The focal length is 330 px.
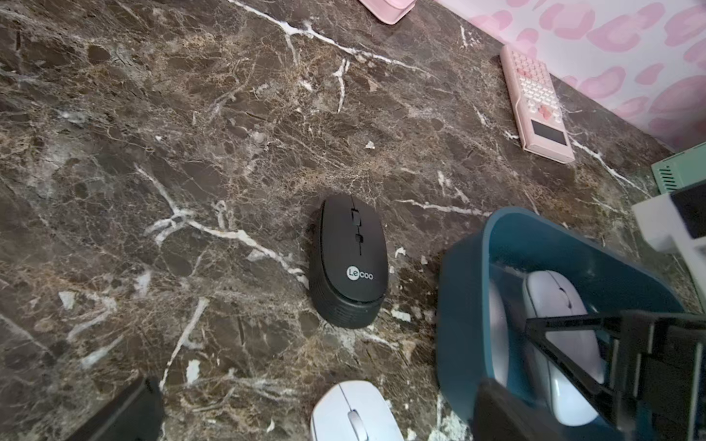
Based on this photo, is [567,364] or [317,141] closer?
[567,364]

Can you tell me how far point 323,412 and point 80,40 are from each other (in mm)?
307

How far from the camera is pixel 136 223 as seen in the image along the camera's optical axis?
0.20 m

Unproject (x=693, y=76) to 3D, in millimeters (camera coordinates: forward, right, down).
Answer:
(558, 513, -207)

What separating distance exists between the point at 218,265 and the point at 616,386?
0.25 m

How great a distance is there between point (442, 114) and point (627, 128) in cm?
40.1

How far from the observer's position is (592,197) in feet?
1.52

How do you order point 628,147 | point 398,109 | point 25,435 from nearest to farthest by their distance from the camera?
point 25,435 < point 398,109 < point 628,147

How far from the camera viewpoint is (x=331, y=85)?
1.065ft

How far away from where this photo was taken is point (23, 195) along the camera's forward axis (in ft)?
0.58

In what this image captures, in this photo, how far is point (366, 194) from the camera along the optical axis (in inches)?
11.76

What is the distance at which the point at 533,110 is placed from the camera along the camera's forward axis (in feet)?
1.47

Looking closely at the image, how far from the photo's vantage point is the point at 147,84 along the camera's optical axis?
23.7 cm

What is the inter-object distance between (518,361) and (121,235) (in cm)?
32.2

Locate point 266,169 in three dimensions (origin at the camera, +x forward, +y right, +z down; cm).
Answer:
(26.0, -7.2, -3.9)

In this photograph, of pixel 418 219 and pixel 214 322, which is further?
pixel 418 219

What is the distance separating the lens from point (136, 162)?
0.702 ft

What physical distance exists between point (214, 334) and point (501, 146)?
0.37 m

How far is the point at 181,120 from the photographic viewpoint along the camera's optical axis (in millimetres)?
240

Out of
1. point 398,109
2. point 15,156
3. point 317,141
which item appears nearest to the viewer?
point 15,156

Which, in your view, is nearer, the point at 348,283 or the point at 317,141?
the point at 348,283

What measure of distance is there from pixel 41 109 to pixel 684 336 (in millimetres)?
404

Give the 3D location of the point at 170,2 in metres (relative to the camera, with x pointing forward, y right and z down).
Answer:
(0.272, -0.165, -0.185)
